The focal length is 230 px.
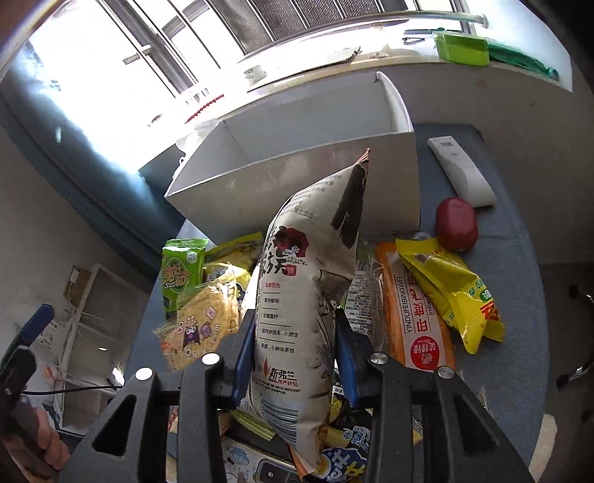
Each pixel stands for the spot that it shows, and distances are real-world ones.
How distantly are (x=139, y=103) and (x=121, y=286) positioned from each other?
78.0 cm

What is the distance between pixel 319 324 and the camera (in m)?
0.093

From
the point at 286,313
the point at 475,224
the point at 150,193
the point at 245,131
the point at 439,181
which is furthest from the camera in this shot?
the point at 150,193

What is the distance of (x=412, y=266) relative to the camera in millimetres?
164

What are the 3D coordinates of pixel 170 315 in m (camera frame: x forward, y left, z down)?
(0.251, 0.153, 0.073)

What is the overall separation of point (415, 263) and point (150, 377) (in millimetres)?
181

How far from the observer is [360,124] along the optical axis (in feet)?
1.023

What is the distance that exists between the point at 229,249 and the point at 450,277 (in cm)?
23.6

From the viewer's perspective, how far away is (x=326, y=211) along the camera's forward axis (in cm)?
10.2

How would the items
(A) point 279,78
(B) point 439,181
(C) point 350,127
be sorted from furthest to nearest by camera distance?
(A) point 279,78
(C) point 350,127
(B) point 439,181

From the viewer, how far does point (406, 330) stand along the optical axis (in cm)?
15.5

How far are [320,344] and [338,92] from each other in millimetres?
342

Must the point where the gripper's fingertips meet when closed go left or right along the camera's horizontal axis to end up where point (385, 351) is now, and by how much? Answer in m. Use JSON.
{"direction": "right", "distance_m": 0.071}

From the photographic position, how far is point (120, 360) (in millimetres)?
748

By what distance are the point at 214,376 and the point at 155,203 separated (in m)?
0.698

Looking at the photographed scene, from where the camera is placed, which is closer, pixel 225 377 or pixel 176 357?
pixel 225 377

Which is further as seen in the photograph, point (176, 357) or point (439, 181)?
point (439, 181)

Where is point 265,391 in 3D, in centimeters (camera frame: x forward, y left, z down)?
(8.8, 1.2, 6.0)

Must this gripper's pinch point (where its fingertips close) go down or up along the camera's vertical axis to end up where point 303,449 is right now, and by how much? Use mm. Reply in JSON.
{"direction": "down", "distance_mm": 50}

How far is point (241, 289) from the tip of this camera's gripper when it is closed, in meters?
0.106

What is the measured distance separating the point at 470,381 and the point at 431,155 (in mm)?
292

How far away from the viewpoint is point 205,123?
385mm

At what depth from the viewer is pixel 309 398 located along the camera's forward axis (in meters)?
0.081

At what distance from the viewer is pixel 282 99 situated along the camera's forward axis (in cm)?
30.1

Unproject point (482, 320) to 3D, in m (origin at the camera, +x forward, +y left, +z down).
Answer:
(0.112, -0.130, 0.044)

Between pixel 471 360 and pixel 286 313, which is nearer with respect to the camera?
pixel 286 313

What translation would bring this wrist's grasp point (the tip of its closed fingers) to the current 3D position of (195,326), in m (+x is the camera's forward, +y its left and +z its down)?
(0.062, 0.092, 0.028)
